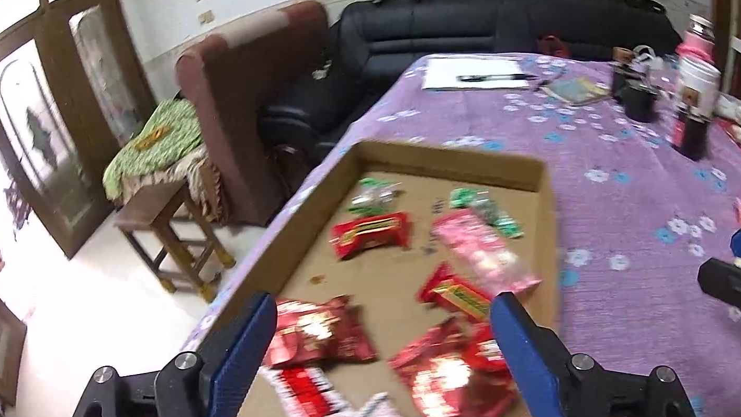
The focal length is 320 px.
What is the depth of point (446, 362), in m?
0.17
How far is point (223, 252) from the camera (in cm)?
130.5
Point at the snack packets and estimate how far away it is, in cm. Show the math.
Location: (368, 236)
Edge pixels: (330, 243), (410, 226)
Span in the image = √((410 − 330)² + (243 − 226)²) = 82 px
Real span ≈ 7.0 cm
Distance from the camera = focal length × real span ÷ span in the image = 320 × 7.0 ÷ 82 = 27.3 cm
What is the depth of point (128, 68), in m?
2.10
